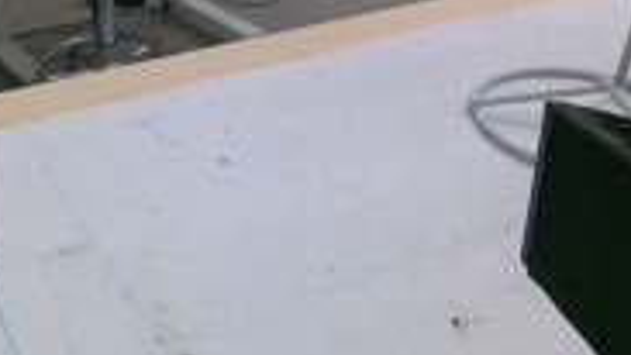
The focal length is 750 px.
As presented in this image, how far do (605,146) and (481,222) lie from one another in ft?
1.022

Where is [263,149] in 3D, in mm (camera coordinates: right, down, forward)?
(-31, -16, 441)

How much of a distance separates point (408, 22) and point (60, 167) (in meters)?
0.355

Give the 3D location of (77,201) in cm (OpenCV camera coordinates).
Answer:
(-12.6, 1.3, 38.7)

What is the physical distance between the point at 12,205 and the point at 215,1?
2.090 meters

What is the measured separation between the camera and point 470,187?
0.427 meters

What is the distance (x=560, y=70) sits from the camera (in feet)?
1.809

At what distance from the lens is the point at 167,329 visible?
0.320 m

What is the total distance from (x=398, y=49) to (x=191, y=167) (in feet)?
0.714

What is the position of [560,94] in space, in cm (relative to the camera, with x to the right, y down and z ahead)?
(15.8, -5.6, 52.4)

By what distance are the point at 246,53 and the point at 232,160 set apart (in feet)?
0.552

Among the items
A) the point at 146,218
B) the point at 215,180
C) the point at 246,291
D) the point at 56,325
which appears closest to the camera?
the point at 56,325

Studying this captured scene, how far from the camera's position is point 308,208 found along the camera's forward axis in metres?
0.399

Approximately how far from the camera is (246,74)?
0.522 metres

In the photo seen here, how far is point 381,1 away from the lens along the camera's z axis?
245.4 cm

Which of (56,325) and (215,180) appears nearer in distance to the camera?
(56,325)

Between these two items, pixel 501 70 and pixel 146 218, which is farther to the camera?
pixel 501 70

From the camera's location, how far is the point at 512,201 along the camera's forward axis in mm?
418

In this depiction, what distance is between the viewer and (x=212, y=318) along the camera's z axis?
327 millimetres

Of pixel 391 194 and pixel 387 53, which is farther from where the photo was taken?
pixel 387 53

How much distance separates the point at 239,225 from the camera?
1.250ft

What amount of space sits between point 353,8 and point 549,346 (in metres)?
2.136

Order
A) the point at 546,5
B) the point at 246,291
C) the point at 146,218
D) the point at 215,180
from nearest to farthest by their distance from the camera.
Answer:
1. the point at 246,291
2. the point at 146,218
3. the point at 215,180
4. the point at 546,5
